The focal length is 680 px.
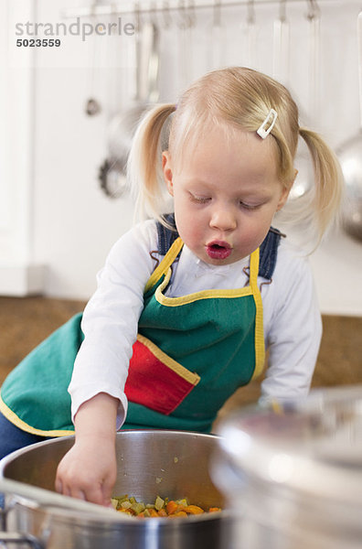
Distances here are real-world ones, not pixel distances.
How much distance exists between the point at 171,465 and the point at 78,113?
3.14 ft

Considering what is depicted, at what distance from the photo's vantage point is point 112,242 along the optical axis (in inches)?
55.0

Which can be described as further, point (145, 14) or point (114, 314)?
point (145, 14)

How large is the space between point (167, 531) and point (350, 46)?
1.01 metres

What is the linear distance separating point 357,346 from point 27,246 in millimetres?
739

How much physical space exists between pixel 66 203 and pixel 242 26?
0.51 meters

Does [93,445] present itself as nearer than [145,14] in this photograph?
Yes

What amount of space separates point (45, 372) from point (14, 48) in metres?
0.91

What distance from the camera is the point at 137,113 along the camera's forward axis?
1302mm

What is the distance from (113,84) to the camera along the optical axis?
53.9 inches

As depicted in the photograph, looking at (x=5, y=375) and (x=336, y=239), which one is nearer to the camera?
(x=336, y=239)

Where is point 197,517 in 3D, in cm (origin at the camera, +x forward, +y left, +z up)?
(39, -1, -14)

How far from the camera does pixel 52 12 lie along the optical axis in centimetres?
143

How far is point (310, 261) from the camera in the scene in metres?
1.23

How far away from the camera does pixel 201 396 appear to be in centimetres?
84

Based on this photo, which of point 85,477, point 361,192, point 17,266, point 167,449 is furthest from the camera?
point 17,266

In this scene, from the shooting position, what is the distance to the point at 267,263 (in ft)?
2.77

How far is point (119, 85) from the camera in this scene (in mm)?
1367

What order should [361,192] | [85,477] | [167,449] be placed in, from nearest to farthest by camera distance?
[85,477]
[167,449]
[361,192]

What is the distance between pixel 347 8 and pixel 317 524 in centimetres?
109

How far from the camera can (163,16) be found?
1.32m

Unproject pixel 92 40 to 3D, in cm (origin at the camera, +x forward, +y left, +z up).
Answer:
(138, 18, 48)

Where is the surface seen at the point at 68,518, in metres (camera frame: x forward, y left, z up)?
(0.37, 0.06, -0.13)
